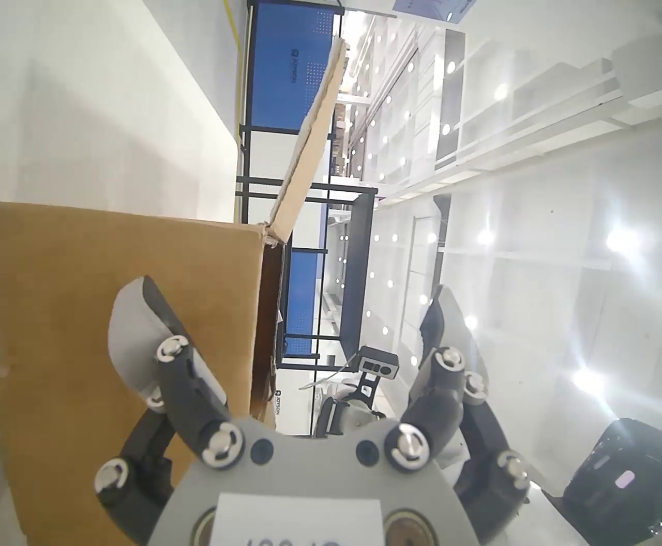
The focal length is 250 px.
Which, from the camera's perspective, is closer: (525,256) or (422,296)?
(525,256)

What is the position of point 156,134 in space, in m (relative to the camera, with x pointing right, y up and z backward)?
(-0.183, 0.164, -0.273)

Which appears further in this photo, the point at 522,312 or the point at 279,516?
the point at 522,312

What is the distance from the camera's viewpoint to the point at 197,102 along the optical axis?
1.205ft

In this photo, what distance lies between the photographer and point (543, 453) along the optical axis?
10.851ft

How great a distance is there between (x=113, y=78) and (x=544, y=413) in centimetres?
527.5

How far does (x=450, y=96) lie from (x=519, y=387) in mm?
4997

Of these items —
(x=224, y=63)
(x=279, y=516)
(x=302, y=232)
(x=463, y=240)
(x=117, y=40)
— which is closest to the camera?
(x=279, y=516)

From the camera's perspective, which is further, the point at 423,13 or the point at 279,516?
the point at 423,13

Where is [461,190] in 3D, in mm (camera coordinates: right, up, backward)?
(2909, 1741, -4860)

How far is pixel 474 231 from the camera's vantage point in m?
4.627

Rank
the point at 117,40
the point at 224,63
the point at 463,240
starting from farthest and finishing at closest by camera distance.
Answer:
the point at 463,240 > the point at 224,63 > the point at 117,40

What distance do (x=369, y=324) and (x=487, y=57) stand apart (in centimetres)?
581.0

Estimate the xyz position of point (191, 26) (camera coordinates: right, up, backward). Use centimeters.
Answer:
(-82.4, 165.5, -149.5)

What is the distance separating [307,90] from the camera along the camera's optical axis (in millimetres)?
2753

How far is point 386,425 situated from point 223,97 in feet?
9.547

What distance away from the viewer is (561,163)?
333.3cm

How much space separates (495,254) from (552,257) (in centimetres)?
84.0

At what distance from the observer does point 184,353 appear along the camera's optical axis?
3.12 inches

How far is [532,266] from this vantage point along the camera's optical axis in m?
3.746

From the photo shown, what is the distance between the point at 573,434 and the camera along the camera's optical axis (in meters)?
3.020

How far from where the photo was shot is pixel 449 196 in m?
5.040
